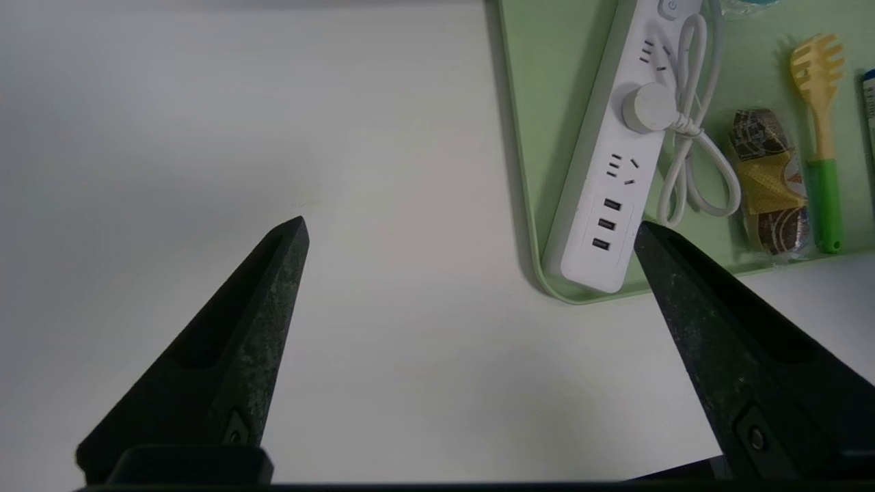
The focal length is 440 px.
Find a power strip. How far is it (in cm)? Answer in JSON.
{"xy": [588, 253], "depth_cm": 29.1}
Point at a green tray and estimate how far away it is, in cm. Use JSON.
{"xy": [554, 28], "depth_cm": 32.4}
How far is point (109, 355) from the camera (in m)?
0.27
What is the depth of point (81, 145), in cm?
26.6
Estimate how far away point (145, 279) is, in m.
0.27
